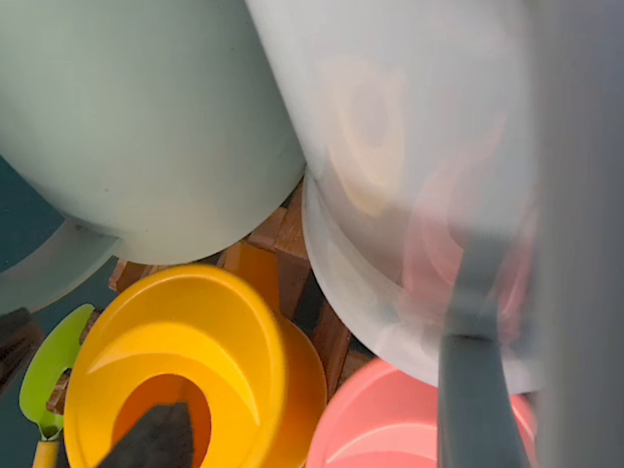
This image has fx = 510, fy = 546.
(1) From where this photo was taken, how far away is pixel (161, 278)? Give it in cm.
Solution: 24.1 centimeters
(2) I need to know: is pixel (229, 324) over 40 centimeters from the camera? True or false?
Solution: False
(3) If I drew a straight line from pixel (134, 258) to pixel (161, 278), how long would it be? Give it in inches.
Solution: 1.0 inches
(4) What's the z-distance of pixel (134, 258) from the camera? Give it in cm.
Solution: 21.6 centimeters
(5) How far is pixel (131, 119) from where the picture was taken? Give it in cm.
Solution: 15.1 centimeters
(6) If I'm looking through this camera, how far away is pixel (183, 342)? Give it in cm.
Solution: 22.8 centimeters
